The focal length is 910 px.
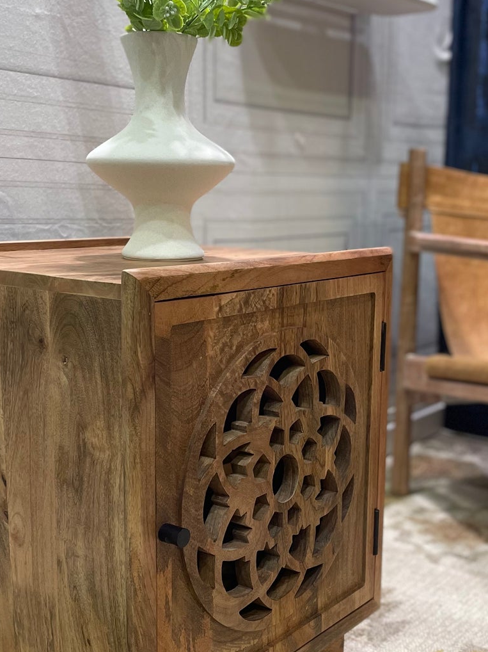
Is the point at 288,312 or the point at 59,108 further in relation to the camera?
the point at 59,108

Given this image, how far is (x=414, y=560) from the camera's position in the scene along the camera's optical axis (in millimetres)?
1698

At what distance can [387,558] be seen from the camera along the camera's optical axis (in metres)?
1.71

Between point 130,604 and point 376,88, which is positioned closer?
point 130,604

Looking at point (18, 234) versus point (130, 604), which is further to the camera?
point (18, 234)

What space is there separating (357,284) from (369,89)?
47.2 inches

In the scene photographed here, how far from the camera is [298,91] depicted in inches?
79.0

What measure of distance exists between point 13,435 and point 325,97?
133 cm

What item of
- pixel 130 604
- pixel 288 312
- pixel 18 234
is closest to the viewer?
pixel 130 604

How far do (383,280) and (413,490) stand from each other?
40.0 inches

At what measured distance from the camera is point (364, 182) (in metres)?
2.24

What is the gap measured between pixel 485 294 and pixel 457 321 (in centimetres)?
12

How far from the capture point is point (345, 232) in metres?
2.20

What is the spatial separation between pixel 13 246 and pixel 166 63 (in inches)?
13.8

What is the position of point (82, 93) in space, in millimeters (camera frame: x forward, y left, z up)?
(1448, 249, 358)

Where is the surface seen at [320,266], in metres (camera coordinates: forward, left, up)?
(1.09, -0.09, 0.07)

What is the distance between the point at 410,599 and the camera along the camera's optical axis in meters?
1.53

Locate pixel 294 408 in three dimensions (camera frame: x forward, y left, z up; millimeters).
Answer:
(1072, -60, -98)

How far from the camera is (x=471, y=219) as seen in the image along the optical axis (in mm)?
2057

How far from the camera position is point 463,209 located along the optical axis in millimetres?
2045

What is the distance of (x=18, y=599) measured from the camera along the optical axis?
3.37ft

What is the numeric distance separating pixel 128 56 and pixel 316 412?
47cm

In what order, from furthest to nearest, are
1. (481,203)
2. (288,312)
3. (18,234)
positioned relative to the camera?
(481,203) > (18,234) > (288,312)
